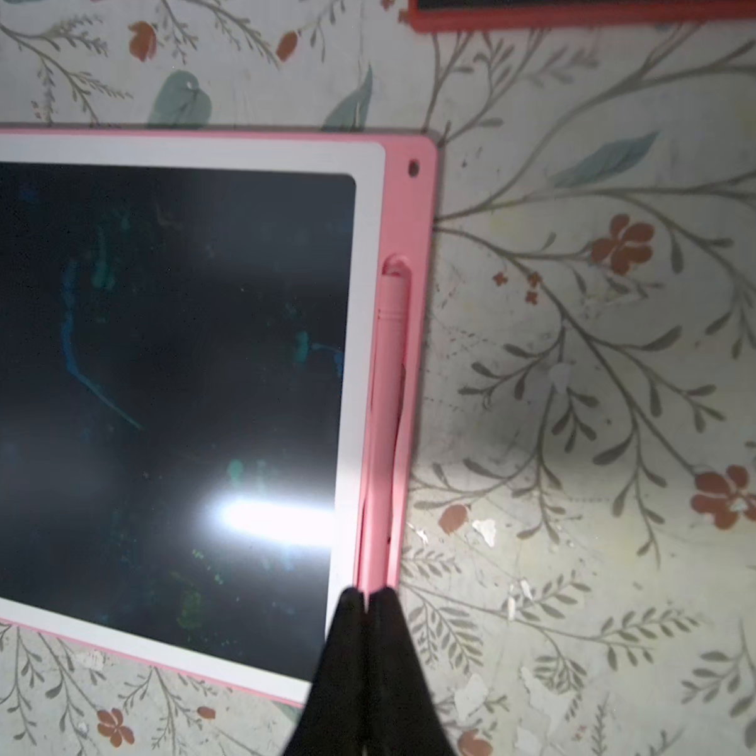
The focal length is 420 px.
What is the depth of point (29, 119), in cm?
15.4
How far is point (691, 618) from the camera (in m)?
0.130
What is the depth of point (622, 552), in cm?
13.2
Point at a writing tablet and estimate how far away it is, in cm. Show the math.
Pixel: (82, 360)
Edges: (101, 649), (112, 132)
Span in pixels = sqrt((112 - 101)^2 + (649 - 132)^2) = 517 px
True span ≈ 18.9 cm
Depth = focal length * true span / span in pixels = 420 * 18.9 / 517 = 15.4 cm
